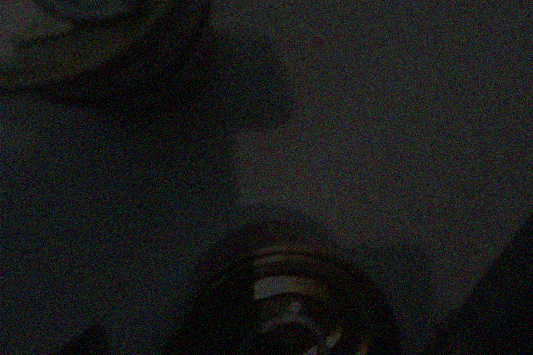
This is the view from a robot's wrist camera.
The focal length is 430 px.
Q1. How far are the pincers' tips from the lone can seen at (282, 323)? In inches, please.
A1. Around 0.2 inches.

